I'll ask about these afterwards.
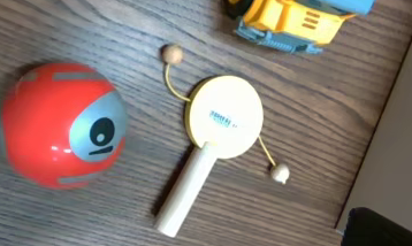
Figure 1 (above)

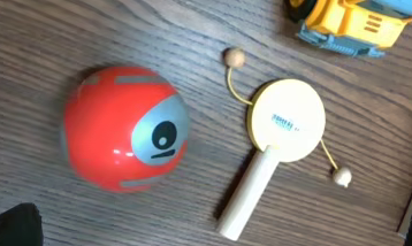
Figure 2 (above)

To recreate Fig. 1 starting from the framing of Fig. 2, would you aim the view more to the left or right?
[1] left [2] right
[2] right
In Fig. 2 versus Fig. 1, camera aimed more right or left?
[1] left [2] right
[1] left
